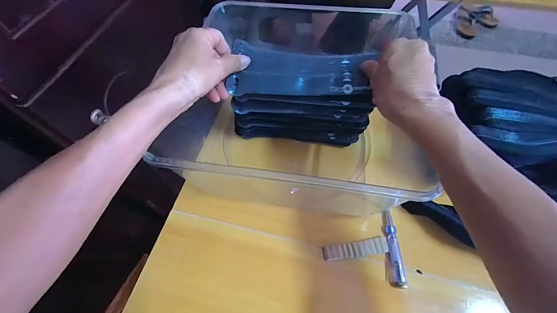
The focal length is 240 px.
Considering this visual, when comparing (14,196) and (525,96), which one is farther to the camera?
(525,96)

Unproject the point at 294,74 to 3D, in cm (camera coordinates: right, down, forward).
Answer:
(2.3, -11.3, 33.9)

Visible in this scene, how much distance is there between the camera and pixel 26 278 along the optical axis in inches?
6.08

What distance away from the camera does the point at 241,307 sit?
328 millimetres

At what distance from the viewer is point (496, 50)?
1.620m

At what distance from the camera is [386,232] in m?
0.340

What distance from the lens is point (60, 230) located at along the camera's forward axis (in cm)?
16.9

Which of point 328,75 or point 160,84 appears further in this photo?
point 328,75

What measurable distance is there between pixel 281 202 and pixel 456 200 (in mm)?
239

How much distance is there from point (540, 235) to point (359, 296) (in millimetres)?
202

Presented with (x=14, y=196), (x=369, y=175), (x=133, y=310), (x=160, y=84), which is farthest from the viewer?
(x=369, y=175)

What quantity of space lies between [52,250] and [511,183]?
1.061ft

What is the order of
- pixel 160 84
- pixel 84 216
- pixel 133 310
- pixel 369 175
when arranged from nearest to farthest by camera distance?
pixel 84 216, pixel 160 84, pixel 133 310, pixel 369 175

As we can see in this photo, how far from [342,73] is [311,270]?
27.0 cm

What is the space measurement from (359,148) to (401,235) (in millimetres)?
151

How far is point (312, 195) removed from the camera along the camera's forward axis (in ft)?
1.229

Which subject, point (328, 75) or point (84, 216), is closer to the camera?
point (84, 216)

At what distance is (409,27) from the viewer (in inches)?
36.09

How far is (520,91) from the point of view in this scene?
340mm

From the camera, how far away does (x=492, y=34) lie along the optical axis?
5.177 ft

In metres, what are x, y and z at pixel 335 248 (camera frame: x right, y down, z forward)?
(0.077, 0.124, 0.332)

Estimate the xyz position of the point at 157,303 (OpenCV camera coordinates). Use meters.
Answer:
(-0.154, 0.188, 0.313)

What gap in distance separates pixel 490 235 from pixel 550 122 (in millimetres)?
253
